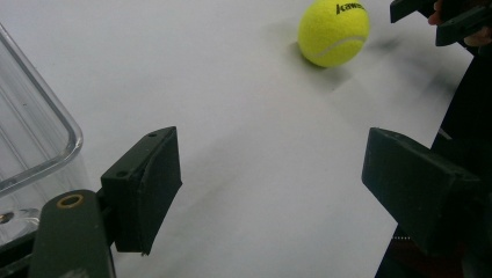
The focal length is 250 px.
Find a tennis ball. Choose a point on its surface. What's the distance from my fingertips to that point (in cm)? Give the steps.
Where the fingertips would meet: pixel (268, 143), depth ≈ 11.2 cm
Tennis ball: pixel (333, 26), depth ≈ 21.7 cm
Forward = object depth - fingertip depth = 21.7 - 11.2 = 10.5 cm
Right of the fingertips ≈ 6.6 cm
Down from the fingertips ≈ -10.0 cm
Distance = √(forward² + right² + down²) = √(10.5² + 6.6² + (-10.0)²) = 15.9 cm
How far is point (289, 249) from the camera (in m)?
0.158
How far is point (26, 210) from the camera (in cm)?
12.1
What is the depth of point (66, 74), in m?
0.168
